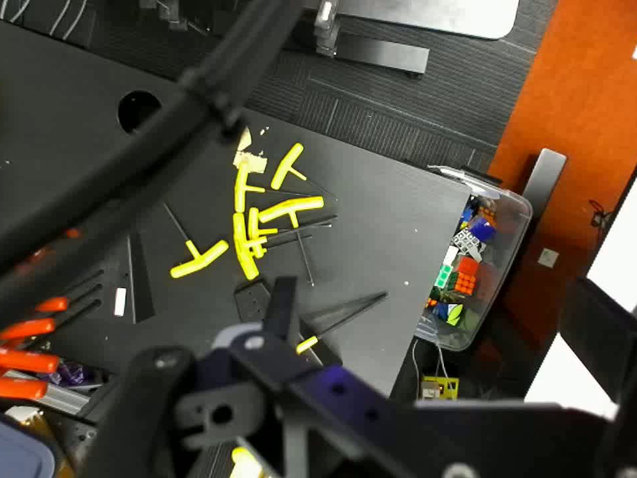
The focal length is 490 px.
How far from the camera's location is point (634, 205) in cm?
86.2

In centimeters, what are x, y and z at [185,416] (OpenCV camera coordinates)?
(-2.8, 3.7, 10.3)

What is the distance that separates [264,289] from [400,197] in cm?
26.9

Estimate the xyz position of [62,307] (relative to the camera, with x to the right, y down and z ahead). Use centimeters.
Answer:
(-40.2, 10.8, 78.2)

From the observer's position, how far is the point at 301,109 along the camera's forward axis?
1.585m

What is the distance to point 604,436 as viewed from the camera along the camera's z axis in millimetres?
76

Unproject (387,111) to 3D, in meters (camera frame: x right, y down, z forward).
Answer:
(0.225, -0.414, 1.570)

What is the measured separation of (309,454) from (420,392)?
1787 millimetres

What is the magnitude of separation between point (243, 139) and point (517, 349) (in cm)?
82.0

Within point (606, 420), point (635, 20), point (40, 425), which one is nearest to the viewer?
point (606, 420)

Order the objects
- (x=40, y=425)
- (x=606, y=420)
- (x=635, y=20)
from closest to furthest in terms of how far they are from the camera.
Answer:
(x=606, y=420) < (x=40, y=425) < (x=635, y=20)

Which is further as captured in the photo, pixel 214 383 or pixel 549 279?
pixel 549 279

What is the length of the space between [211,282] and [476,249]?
3.348ft

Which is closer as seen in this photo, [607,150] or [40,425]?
[40,425]

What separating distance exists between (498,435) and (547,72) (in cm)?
167.5

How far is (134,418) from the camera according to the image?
9.1 cm

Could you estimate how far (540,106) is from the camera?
1535mm

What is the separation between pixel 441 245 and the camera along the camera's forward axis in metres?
0.783

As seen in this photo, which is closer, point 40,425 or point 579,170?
point 40,425

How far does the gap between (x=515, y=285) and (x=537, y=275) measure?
81 millimetres

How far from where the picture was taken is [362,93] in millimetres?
1558

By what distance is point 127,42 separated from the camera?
5.149 feet

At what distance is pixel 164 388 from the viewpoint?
0.099m
